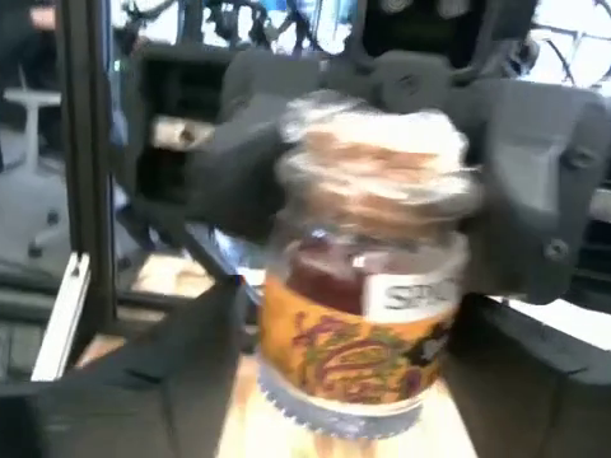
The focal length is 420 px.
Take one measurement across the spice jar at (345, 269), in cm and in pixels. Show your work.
Real size: about 3.9 cm
Edges: (269, 260), (460, 283)
Apparent size = sqrt((460 - 269)^2 + (283 - 260)^2) = 192 px
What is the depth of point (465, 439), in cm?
44.4
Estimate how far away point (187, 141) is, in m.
0.14
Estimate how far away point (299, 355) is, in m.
0.08
